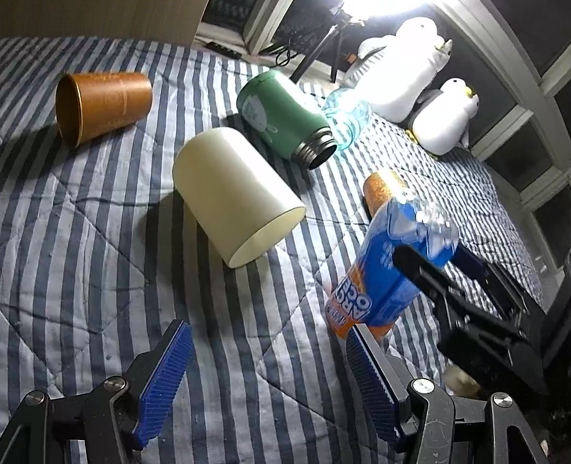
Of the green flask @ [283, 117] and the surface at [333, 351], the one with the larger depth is the green flask @ [283, 117].
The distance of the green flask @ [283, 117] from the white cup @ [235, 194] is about 156 millimetres.
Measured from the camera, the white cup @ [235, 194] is 201 millimetres away.
